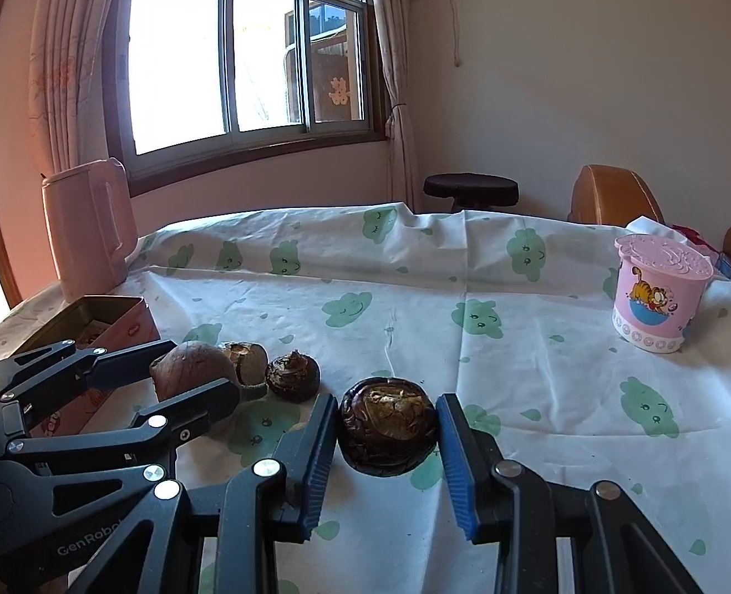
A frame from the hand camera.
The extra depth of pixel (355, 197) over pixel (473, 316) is 1.81 metres.
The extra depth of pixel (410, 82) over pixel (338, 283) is 1.79 metres.
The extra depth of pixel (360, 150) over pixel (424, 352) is 1.79 metres.
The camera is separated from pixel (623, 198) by 0.92 metres.
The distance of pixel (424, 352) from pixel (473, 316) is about 0.07 metres.
